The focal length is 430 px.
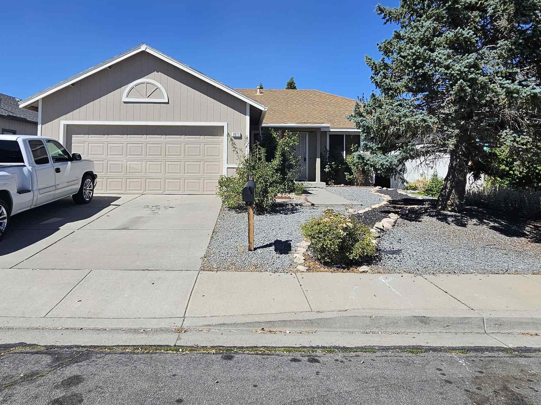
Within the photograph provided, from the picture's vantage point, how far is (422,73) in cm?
810

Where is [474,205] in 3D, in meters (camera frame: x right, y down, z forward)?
(5.14, 0.01, 11.20)

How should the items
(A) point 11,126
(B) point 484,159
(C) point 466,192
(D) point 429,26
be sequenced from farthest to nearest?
(A) point 11,126, (C) point 466,192, (B) point 484,159, (D) point 429,26

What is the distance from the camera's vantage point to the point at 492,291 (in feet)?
18.8

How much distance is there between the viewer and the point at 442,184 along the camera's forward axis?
1363cm

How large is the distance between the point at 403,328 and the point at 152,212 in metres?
7.08

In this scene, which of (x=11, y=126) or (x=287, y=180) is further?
(x=11, y=126)

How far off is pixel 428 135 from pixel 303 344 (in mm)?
6055

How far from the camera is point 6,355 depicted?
12.7ft

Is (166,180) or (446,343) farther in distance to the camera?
(166,180)

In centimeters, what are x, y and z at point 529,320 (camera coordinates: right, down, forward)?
(278, 124, 496)

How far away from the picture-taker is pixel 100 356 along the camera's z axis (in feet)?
12.8

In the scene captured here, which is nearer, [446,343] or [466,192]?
[446,343]

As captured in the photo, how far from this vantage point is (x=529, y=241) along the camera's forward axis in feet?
27.3

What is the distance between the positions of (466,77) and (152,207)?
7.73 meters

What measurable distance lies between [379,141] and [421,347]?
17.3 ft

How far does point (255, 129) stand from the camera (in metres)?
16.5

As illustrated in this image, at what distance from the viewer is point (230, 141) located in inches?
509

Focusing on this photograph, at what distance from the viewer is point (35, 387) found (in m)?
3.38

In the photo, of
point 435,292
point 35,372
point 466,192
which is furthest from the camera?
point 466,192

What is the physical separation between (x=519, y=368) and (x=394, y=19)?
7.78m

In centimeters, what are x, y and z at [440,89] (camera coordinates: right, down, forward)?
(337, -229, 850)

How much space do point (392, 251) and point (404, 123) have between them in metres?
2.49
